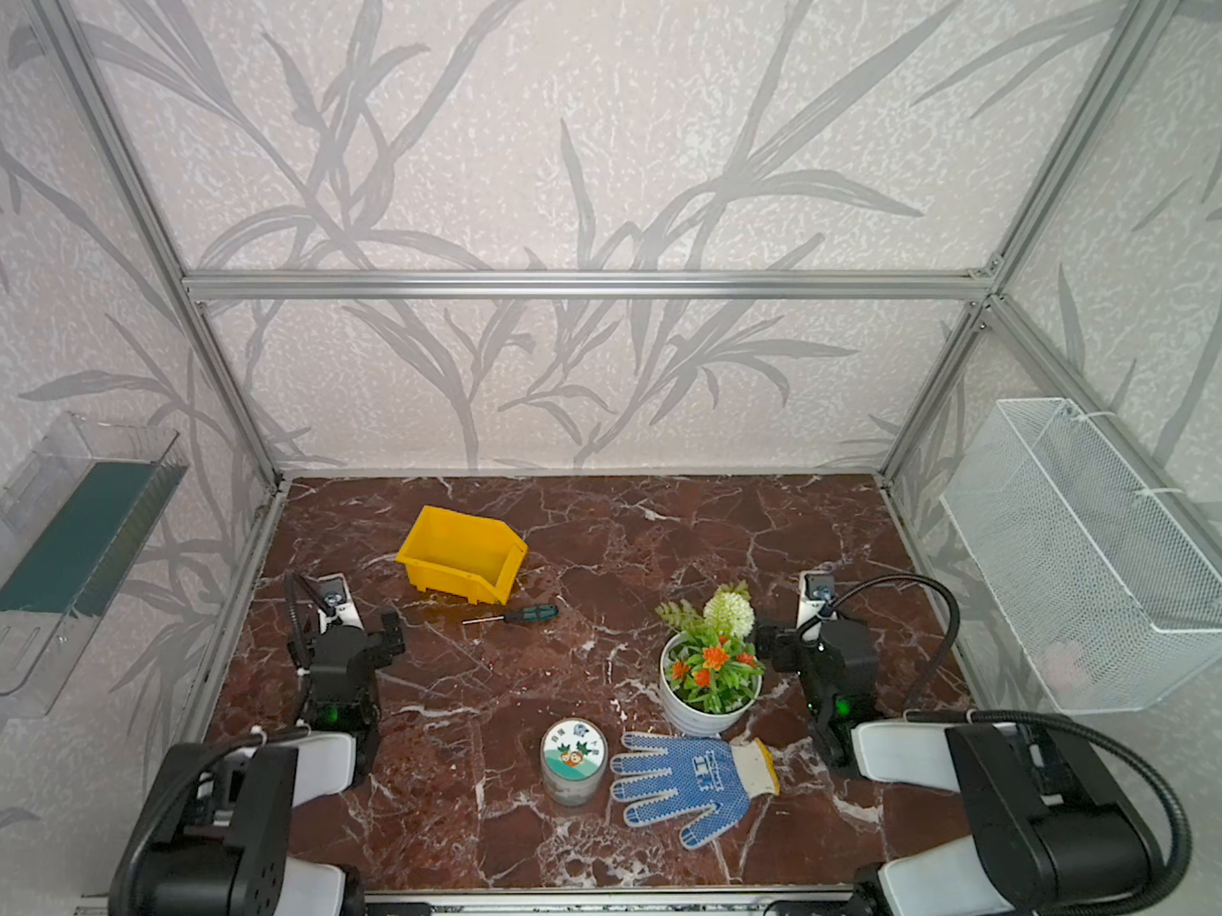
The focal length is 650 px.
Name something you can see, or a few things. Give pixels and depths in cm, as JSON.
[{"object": "green black screwdriver", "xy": [533, 614], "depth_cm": 101.9}, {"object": "white wire mesh basket", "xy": [1126, 611], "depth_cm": 62.7}, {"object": "yellow plastic bin", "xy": [444, 552], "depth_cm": 109.2}, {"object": "round tin with lid", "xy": [574, 750], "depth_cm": 81.1}, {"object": "potted artificial flower plant", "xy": [712, 677], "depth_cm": 77.5}, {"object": "blue dotted work glove", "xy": [679, 777], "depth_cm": 87.4}]
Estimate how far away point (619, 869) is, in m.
0.805
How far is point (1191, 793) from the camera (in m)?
0.699
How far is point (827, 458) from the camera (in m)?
1.270
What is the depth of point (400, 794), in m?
0.862
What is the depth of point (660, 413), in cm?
118.3
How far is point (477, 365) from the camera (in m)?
1.100
